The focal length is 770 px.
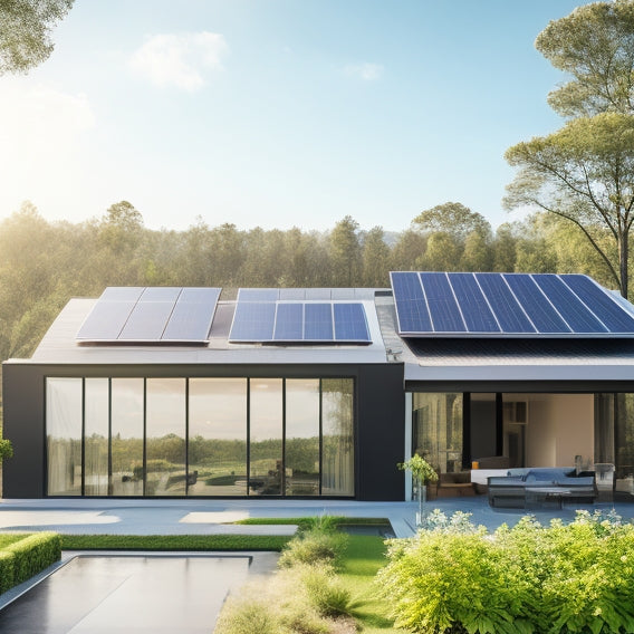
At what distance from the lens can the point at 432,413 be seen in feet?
59.4

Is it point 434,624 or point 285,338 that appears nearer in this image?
point 434,624

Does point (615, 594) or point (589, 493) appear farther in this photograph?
point (589, 493)

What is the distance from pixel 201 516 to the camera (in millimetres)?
14608

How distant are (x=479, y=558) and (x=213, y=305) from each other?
12.1m

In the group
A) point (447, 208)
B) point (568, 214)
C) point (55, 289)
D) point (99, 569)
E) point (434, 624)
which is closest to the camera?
point (434, 624)

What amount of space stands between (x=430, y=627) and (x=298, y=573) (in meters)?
2.22

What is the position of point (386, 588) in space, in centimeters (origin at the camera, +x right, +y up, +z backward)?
(71, -278, -802)

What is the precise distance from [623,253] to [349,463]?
661 inches

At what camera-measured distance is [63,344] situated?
56.2ft

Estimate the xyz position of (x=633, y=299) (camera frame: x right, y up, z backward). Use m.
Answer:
(13.15, 0.73, -32.77)

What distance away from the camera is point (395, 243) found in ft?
151

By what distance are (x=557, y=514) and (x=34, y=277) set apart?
95.8ft

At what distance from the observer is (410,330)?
1734cm

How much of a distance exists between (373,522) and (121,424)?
20.0 feet

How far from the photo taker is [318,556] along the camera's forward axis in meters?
10.0

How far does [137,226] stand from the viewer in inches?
1836

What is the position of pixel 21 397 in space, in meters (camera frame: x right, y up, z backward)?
(-6.31, -1.73, -16.34)

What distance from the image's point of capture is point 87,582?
9.86 m

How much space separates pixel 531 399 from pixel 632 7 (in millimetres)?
17484

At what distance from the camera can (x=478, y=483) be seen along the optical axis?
18427mm

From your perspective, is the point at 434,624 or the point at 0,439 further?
the point at 0,439

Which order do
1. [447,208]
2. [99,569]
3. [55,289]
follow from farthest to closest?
1. [447,208]
2. [55,289]
3. [99,569]
